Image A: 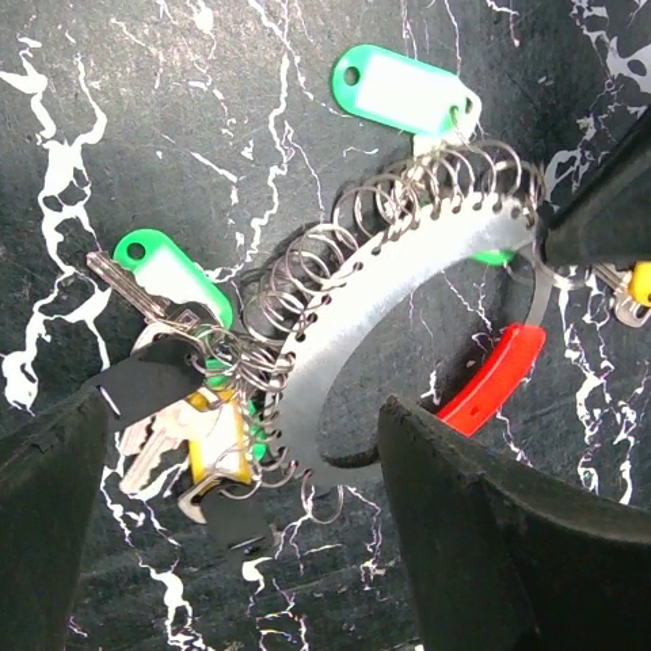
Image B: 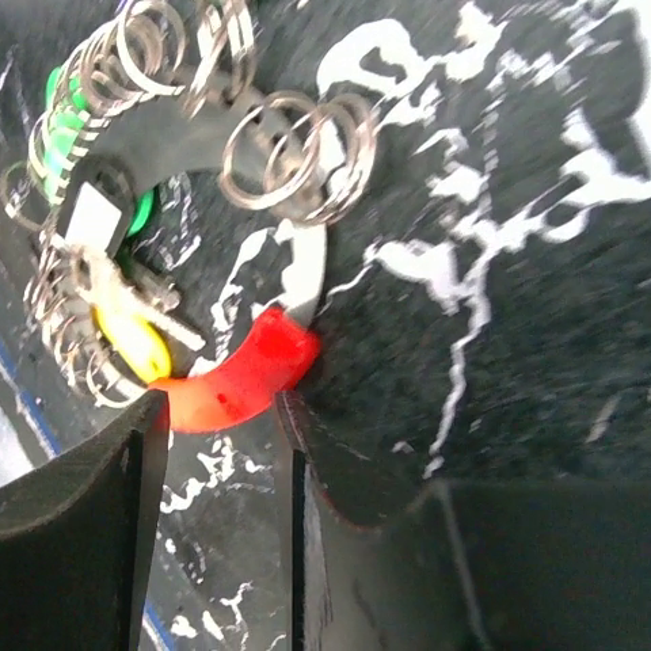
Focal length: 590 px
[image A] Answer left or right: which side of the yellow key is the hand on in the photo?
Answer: Left
